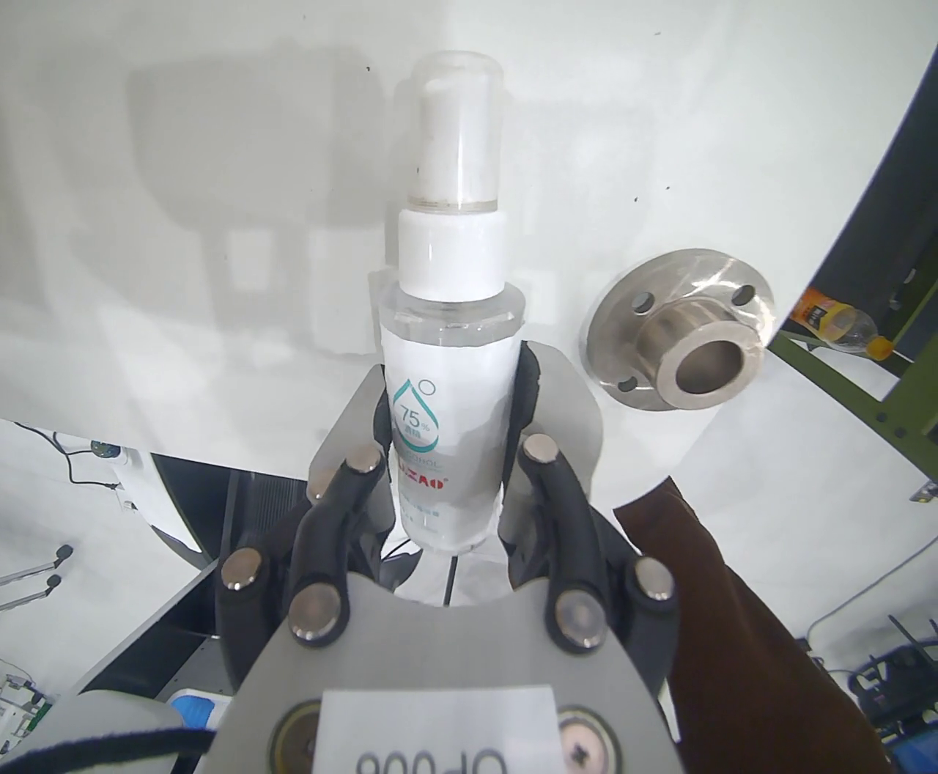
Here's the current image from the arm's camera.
How far is the metal flange from where the picture was taken? In centimeters, please. Round it. approx. 9 centimetres
What's the physical length of the small spray bottle? In centimeters, please. Round it. approx. 14 centimetres
check: width of the small spray bottle < 1.6 centimetres? nope
Would you mind estimating how wide the metal flange is? In centimeters, please. Round it. approx. 6 centimetres
